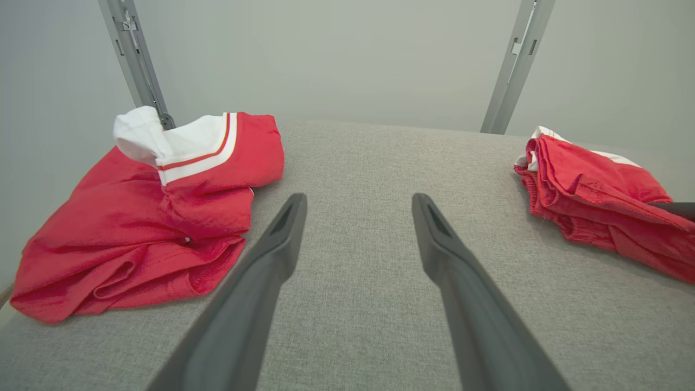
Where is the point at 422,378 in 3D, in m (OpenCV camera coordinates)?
(0.049, 0.122, 0.165)

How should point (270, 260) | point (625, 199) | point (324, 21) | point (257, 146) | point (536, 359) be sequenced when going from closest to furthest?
point (536, 359), point (270, 260), point (625, 199), point (257, 146), point (324, 21)

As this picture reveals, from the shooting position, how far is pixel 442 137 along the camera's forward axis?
1.420 ft

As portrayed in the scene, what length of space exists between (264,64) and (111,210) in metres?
0.623

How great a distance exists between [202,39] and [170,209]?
69.3 centimetres

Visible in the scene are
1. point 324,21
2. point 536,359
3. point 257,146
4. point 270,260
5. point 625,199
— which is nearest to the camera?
point 536,359

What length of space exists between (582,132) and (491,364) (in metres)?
0.959

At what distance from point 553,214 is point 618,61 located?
70.0 centimetres

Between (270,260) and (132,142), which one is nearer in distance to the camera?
(270,260)

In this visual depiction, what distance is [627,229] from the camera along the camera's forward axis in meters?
0.214

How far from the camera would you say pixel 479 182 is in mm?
317

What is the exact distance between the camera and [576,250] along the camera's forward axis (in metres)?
0.237

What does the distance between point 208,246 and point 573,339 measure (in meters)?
0.284

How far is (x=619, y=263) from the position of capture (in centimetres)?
22.6

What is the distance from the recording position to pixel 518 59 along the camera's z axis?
0.652 metres

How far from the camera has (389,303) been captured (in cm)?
19.9

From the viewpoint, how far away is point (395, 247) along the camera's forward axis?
0.776 ft

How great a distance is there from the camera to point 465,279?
0.070 meters

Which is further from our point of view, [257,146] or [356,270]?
[257,146]

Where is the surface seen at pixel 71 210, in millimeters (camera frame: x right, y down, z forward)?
(-219, 19, 203)

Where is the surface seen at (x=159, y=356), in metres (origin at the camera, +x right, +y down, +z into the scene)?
(-0.123, 0.113, 0.170)

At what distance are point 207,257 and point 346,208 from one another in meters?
0.134

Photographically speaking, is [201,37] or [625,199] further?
[201,37]
